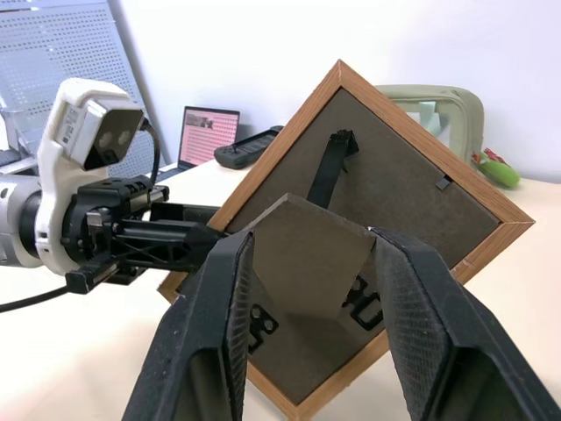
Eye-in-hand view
pixel <370, 316>–the thin easel stand at <308, 254> distance: 8 cm
the thin easel stand at <308, 254> distance from lens: 12 cm
pixel <462, 122> depth estimate: 45 cm
direct distance pixel <395, 141>–pixel <396, 279>: 10 cm
point-to-point distance pixel <195, 231>–pixel <462, 122>: 41 cm
pixel <395, 141> distance from lens: 16 cm
pixel <296, 377> camera distance: 20 cm
camera depth of pixel <370, 316>: 18 cm
